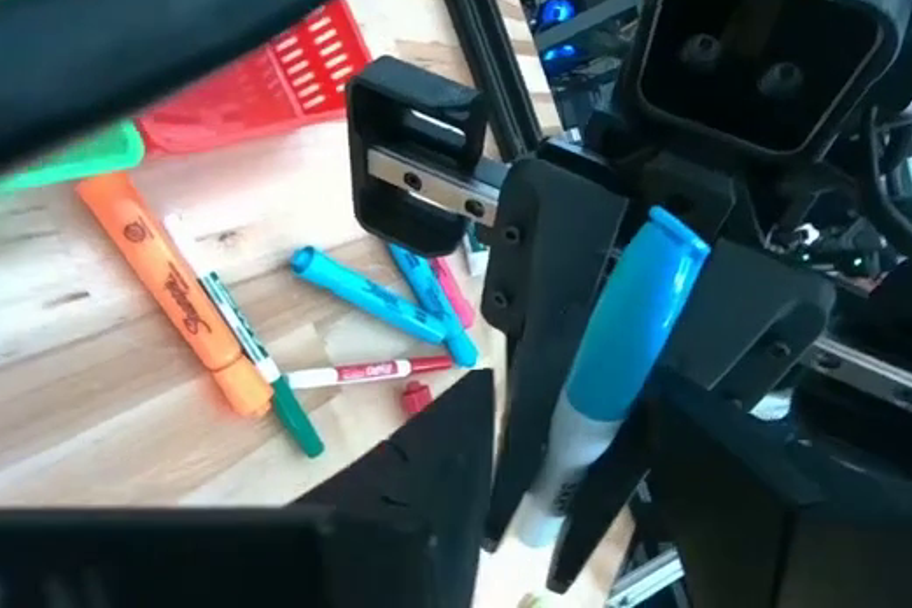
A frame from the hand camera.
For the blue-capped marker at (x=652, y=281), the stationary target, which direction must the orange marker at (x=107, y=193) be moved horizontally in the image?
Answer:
right
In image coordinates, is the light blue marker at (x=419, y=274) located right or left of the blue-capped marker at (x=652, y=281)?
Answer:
left
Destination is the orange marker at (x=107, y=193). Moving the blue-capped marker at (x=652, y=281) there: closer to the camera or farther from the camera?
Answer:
farther
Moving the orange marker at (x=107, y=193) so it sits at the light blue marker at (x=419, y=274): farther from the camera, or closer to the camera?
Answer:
farther
